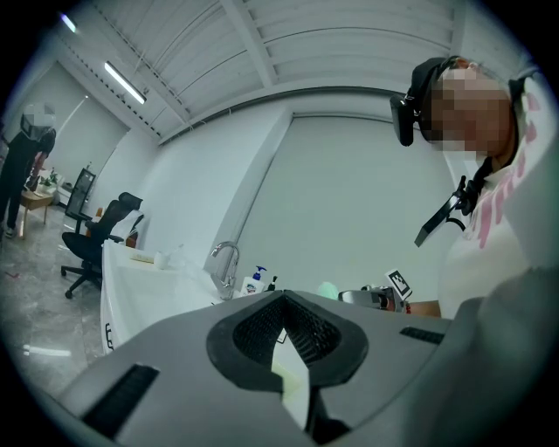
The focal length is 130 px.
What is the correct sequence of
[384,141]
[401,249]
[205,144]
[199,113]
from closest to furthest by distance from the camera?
[401,249] < [384,141] < [205,144] < [199,113]

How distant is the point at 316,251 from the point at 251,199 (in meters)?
0.575

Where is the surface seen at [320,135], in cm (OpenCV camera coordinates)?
(36.4, -79.9, 103.6)

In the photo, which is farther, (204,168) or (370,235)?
(204,168)

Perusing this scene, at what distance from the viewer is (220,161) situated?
1.023 metres

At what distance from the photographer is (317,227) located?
2.500ft

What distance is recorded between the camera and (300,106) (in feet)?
3.745

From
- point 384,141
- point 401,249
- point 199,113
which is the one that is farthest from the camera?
point 199,113

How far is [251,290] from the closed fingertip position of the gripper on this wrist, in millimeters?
429

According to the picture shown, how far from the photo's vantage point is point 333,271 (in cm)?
65.2

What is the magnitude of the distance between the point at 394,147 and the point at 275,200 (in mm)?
1065

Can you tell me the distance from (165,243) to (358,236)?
1.411m

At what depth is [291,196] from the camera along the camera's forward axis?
0.889 metres

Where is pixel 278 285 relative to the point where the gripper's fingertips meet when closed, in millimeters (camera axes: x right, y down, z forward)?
(-16, 290, 598)

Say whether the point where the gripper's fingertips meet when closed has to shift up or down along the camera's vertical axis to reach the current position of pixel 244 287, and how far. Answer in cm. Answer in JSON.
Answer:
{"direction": "down", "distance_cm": 20.0}

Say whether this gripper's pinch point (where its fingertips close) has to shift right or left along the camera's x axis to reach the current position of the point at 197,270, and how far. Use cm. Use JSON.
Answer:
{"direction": "left", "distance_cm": 43.4}

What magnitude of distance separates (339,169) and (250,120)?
1099 millimetres

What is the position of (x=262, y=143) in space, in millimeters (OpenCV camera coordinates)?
(-134, -629, 932)

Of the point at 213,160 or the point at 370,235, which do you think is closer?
the point at 370,235

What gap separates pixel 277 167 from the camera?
40.60 inches

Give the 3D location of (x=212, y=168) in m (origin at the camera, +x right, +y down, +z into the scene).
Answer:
(-0.577, -0.478, 1.022)

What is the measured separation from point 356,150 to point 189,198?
1.404 m

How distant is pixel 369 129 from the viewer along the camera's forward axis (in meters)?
0.914

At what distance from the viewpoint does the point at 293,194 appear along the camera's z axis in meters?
0.892

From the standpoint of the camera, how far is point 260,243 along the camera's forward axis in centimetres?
83.5

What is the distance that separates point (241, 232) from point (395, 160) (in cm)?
126.5

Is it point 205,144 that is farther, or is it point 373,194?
point 205,144
